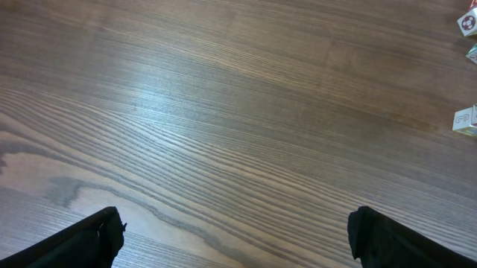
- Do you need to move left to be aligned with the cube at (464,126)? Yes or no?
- no
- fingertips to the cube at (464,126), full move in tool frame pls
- 0.320 m to the right / 0.067 m down / 0.240 m forward
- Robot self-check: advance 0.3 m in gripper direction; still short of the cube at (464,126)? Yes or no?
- no
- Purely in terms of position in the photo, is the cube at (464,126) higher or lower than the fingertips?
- higher
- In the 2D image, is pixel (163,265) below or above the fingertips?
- below
